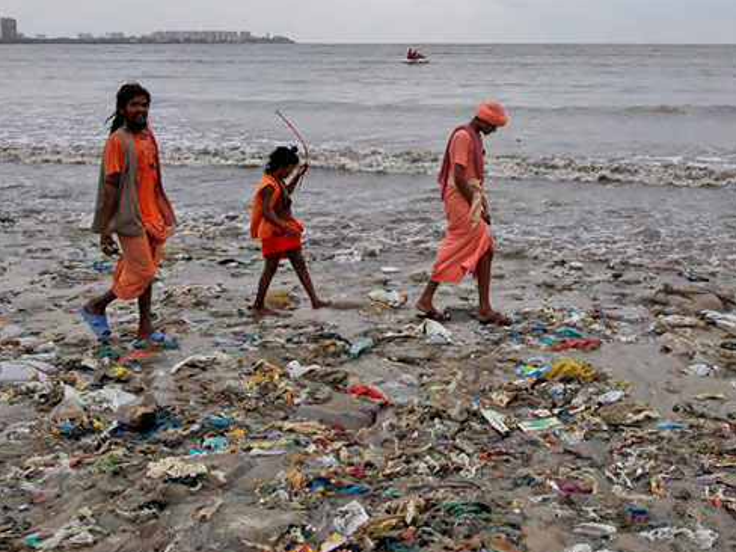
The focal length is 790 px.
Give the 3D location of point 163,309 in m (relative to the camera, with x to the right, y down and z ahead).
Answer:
(-1.67, 0.27, 6.81)

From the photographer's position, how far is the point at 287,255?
6645 mm

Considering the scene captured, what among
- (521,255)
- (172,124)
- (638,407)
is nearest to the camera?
(638,407)

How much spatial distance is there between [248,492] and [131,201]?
240 centimetres

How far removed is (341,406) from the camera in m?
4.70

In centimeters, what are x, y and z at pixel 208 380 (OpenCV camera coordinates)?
(-98, 65, 517)

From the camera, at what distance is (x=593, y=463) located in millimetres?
3957

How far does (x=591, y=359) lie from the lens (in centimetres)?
537

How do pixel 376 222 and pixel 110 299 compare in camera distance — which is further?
pixel 376 222

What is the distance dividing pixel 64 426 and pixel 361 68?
166 ft

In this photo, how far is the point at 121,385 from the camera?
5147mm

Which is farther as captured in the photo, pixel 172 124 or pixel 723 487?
pixel 172 124

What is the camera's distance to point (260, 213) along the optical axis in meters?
6.32

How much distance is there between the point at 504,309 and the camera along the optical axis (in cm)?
666

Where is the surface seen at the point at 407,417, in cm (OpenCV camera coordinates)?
(24, 80, 453)

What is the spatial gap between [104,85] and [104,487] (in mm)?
38034

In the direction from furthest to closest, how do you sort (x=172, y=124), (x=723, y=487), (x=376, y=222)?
(x=172, y=124)
(x=376, y=222)
(x=723, y=487)

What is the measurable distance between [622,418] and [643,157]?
39.7 ft

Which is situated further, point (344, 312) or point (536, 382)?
point (344, 312)

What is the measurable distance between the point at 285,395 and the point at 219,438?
584mm

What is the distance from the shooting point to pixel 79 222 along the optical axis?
10747mm

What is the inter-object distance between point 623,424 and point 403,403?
4.23ft

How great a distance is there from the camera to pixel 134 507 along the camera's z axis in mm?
3692
